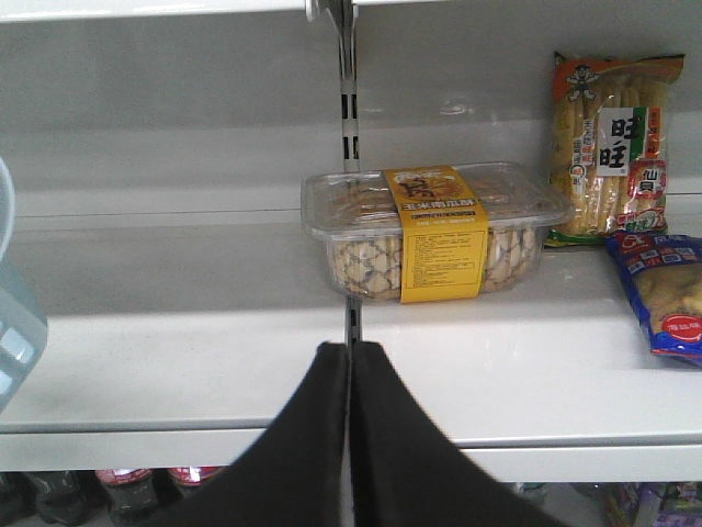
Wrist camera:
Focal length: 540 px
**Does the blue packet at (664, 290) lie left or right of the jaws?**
Right

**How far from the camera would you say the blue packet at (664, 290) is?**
456 mm

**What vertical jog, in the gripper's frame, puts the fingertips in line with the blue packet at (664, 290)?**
Down by 127 mm

